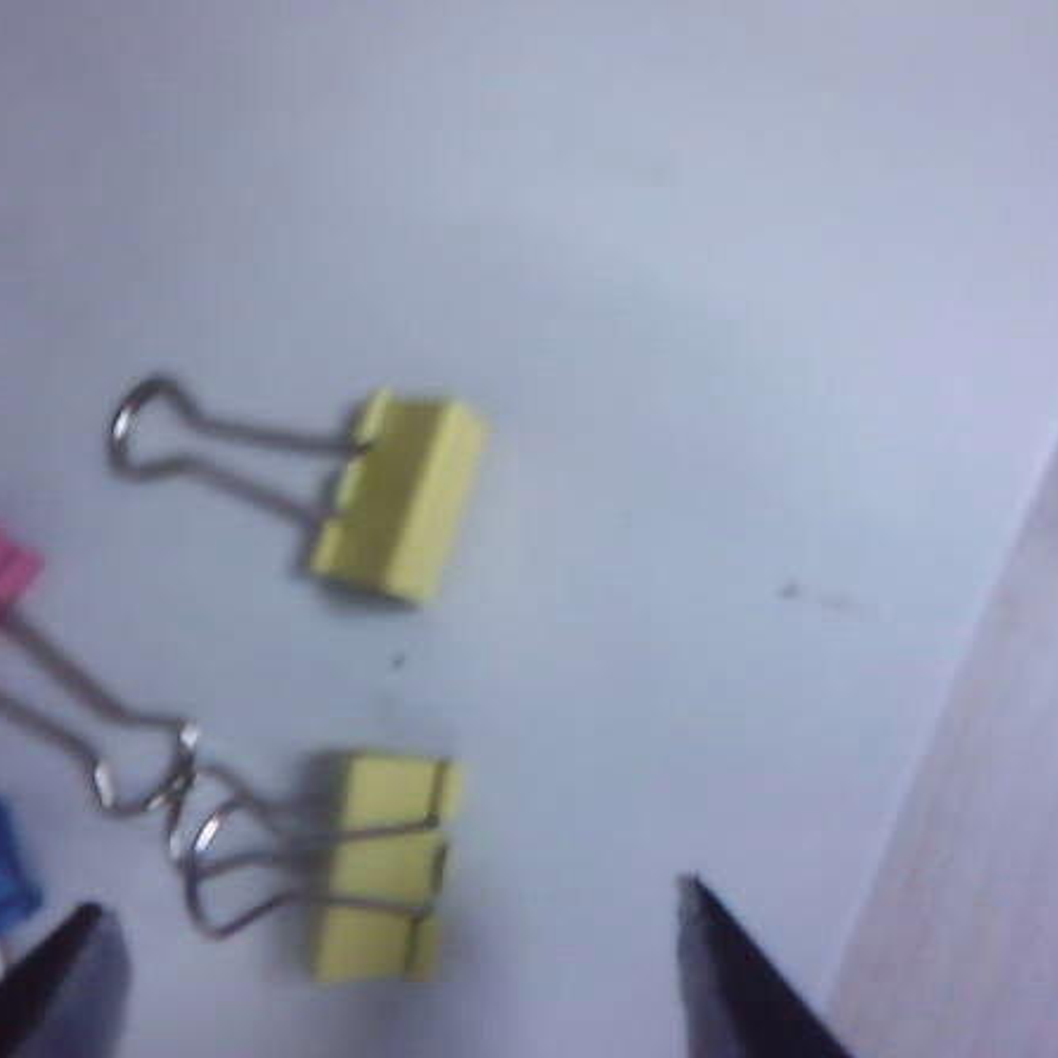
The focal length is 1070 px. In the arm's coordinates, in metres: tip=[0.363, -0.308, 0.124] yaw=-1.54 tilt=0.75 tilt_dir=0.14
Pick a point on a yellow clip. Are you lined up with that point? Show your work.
Yellow clip: at (398, 502)
Going straight down, the gripper lands at: (458, 874)
Offset right in the picture ≈ -0.007 m
Offset up in the picture ≈ 0.045 m
Picture right, in the arm's axes = (cos(yaw), sin(yaw)) = (cos(-1.54), sin(-1.54)) = (0.031, -1.000)
Picture up, in the arm's axes = (-sin(yaw), cos(yaw)) = (1.000, 0.031)
Move = offset right · picture right + offset up · picture up = -0.007 · (0.031, -1.000) + 0.045 · (1.000, 0.031) = (0.045, 0.008) m
Goal = tip + move = (0.363, -0.308) + (0.045, 0.008) = (0.408, -0.300) m
Length of the move = √(0.045² + 0.008²) = 0.046 m
Lined up (within 0.02 m)? 0.046 ≥ 0.02, so no
